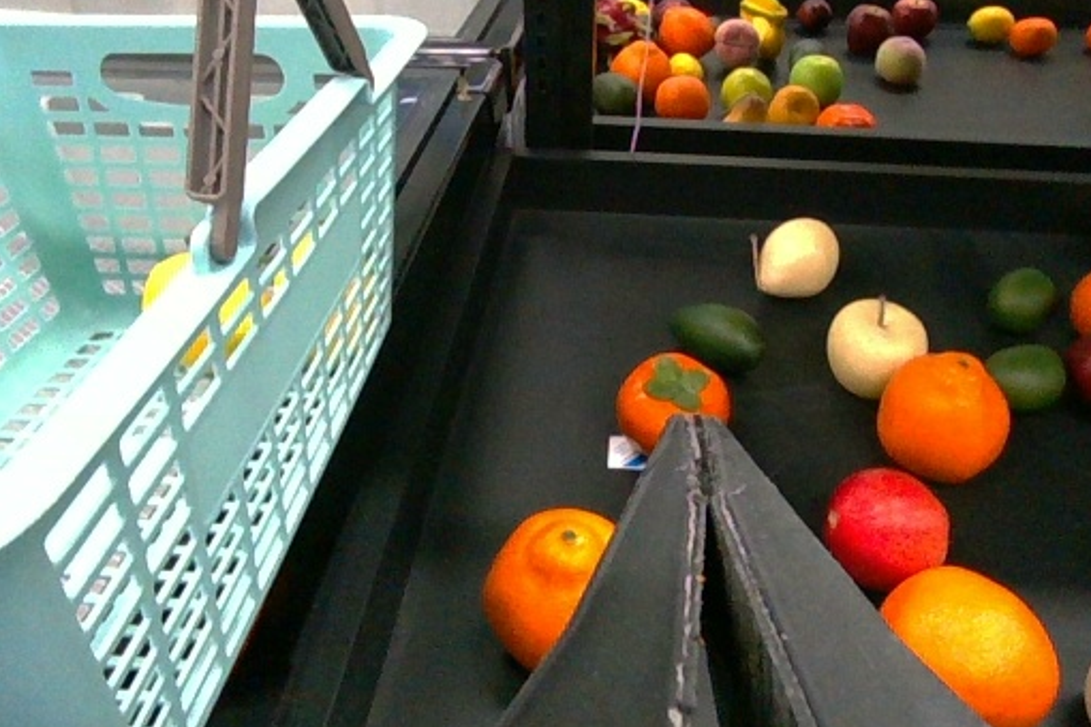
Would a student be correct in claiming the camera is closer to the lemon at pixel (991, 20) than to the red fruit at pixel (886, 531)?
no
If they were exactly equal in size, which would fill less of the frame: the red fruit at pixel (886, 531) or the lemon?
the lemon
